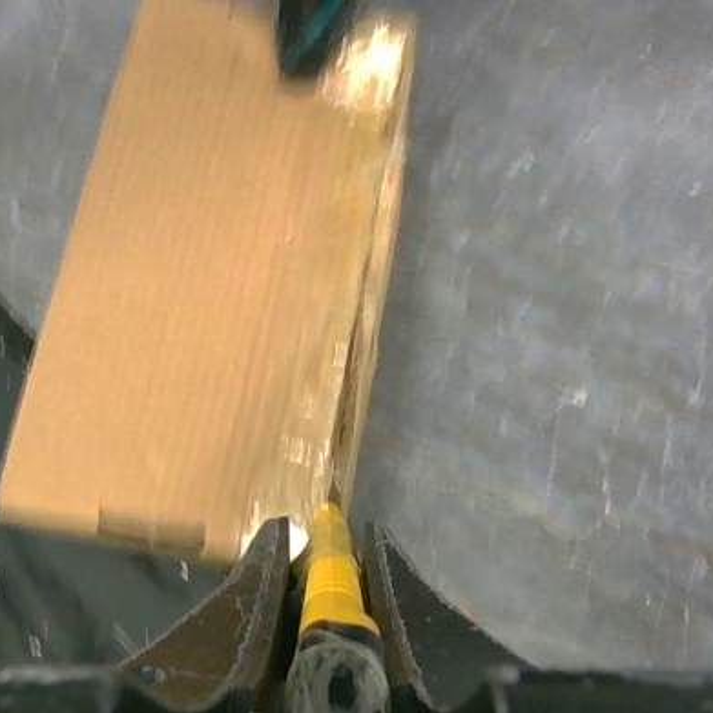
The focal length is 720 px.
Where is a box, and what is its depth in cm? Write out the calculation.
Location: (197, 294)
Endpoints: (68, 243), (383, 303)
Span in the image = sqrt((383 - 68)^2 + (303 - 243)^2) = 321 px
Physical span: about 9.8 cm
Distance = focal length * physical span / span in the image = 720 * 9.8 / 321 = 22.0 cm
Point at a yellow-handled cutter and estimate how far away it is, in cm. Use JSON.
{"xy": [330, 580], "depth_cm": 11.2}
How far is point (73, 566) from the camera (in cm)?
24.3
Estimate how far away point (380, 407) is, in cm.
25.5
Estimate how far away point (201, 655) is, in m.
0.085
